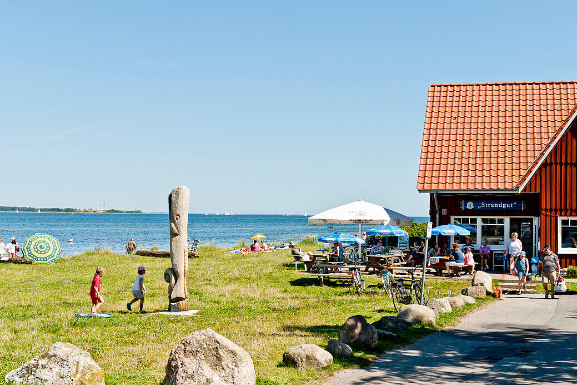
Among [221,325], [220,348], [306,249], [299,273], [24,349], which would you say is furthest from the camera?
[306,249]

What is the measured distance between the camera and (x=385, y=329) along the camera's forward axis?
36.9 feet

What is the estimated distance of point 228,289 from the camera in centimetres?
1894

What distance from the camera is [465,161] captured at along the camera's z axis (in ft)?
81.8

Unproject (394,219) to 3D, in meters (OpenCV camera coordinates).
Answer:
(4.33, 1.11, 23.71)

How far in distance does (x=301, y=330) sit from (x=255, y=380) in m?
4.27

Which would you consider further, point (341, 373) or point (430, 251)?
point (430, 251)

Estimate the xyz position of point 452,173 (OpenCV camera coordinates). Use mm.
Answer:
(6937, -786, 24418)

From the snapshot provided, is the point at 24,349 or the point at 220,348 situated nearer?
the point at 220,348

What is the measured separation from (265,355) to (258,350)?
0.36 metres

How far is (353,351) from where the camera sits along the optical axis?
31.4 feet

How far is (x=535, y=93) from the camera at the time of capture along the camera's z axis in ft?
90.3

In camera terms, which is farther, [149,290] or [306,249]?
[306,249]

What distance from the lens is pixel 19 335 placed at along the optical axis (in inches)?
443

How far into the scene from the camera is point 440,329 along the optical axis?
1192 centimetres

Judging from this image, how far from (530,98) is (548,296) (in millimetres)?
13240

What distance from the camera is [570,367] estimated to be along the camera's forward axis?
8.79 m

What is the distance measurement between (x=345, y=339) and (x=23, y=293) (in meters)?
12.3

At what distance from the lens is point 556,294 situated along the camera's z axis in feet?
57.6

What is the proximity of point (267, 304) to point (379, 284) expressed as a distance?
212 inches

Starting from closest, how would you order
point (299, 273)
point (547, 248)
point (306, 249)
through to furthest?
point (547, 248) → point (299, 273) → point (306, 249)

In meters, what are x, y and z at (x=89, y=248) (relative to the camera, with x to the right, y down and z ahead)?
(-20.73, 5.86, 60.26)

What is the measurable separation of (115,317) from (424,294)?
8710 mm
